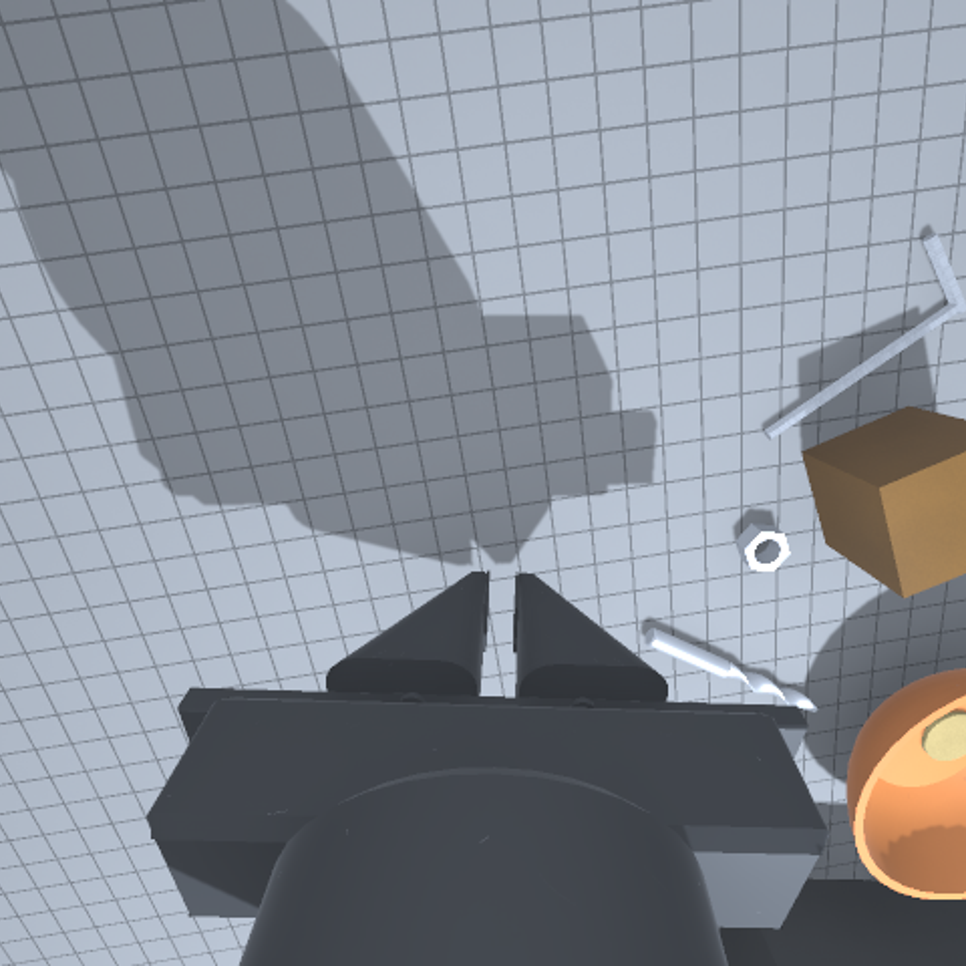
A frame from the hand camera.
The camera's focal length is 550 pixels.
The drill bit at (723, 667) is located eight centimetres from the end effector's fingertips.
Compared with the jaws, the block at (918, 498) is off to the right.
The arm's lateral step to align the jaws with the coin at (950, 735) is sixteen centimetres right.
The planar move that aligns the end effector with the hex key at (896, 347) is eleven centimetres right and six centimetres up.
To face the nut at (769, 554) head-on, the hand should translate eight centimetres right and zero centimetres up.
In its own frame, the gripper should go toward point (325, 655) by six centimetres left and three centimetres down.
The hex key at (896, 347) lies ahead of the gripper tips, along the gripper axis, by three centimetres.
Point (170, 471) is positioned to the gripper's left.
